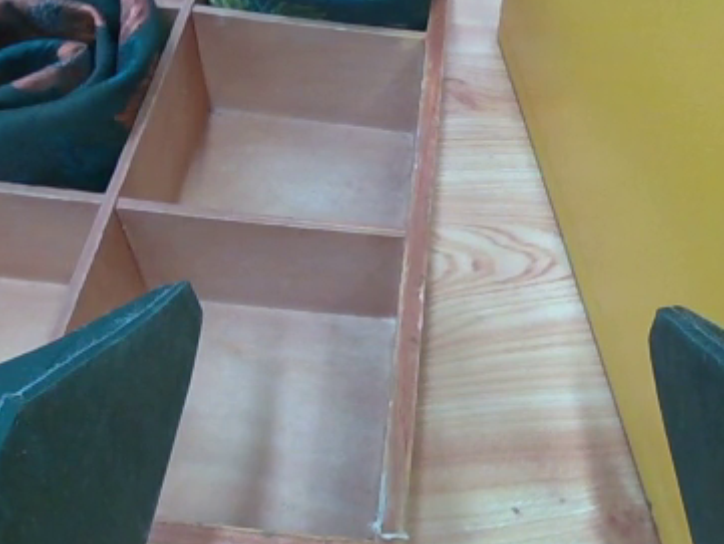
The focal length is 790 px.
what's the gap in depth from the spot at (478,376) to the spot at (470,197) The spot at (470,197) sits 0.038 m further back.
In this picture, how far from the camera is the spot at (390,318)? About 0.252 m.
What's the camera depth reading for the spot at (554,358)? I'd estimate 0.248 m.
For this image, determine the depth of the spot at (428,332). Approximately 0.253 m.
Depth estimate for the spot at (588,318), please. It's about 0.254 m away.
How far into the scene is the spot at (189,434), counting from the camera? Roughly 0.232 m from the viewpoint.
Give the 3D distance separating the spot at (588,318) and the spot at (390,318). About 0.065 m apart.
